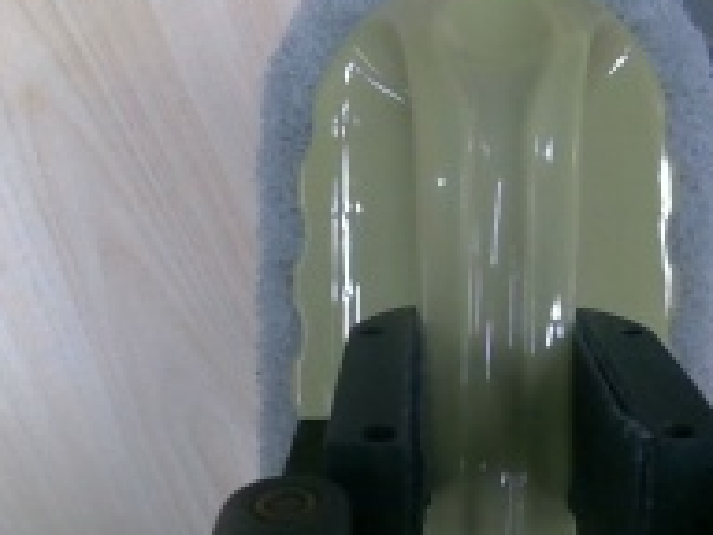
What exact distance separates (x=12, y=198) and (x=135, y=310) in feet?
0.14

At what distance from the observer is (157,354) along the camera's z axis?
0.23m

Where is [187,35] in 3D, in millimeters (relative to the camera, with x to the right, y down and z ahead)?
(-43, -60, 218)

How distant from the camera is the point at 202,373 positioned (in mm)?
225

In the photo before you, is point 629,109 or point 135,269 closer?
point 629,109

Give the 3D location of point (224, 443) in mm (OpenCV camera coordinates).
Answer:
(-36, 49, 226)

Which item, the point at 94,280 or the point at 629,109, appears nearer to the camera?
the point at 629,109

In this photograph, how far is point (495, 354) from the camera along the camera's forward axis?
9.5 cm

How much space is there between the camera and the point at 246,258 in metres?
0.22

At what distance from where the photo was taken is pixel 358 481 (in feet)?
0.24

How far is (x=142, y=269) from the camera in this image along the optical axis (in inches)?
8.81

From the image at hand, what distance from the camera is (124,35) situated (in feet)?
0.72

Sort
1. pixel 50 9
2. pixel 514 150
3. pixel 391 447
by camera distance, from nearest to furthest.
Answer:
1. pixel 391 447
2. pixel 514 150
3. pixel 50 9

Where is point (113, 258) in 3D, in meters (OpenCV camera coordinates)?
(-0.065, -0.002, 0.224)

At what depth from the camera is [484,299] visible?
0.10 m

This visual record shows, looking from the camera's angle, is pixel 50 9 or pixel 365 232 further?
pixel 50 9

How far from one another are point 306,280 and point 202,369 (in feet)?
0.40

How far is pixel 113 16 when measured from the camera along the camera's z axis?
219 mm

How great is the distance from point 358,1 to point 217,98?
4.81 inches

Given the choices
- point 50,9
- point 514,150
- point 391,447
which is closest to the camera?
point 391,447

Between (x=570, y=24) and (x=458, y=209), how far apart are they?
2.6 cm
